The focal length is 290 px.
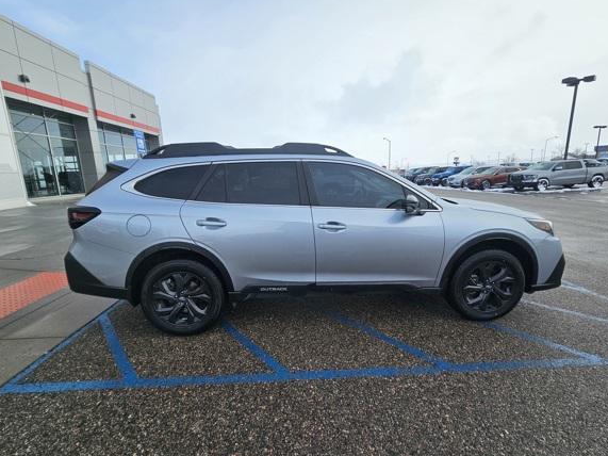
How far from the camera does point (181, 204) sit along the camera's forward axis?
2865 mm

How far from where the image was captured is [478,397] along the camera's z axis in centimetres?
214

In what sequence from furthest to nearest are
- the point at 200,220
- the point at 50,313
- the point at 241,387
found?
the point at 50,313 > the point at 200,220 > the point at 241,387

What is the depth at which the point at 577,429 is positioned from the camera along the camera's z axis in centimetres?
186

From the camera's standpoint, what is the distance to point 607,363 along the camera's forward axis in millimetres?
2450

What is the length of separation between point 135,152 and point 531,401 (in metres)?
27.9

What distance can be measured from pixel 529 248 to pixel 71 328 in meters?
4.95

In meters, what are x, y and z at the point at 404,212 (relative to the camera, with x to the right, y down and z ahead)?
(1.00, -0.16, 2.92)

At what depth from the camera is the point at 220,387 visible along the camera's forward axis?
2307 mm

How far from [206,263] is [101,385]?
48.6 inches

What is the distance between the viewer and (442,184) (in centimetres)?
2886

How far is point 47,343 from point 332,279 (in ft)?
9.53

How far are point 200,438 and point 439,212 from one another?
274 cm

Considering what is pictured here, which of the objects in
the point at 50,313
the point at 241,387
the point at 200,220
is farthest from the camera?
the point at 50,313

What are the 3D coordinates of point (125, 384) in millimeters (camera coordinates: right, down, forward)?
(-1424, 1241, 2367)

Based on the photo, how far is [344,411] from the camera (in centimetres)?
205

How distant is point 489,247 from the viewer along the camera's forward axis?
311 cm

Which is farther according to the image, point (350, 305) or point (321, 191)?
point (350, 305)

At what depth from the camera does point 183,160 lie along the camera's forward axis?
3.03 meters

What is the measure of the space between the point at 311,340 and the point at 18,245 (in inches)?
291

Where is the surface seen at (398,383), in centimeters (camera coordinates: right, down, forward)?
(74, 121, 230)

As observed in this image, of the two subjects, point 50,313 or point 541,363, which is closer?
point 541,363
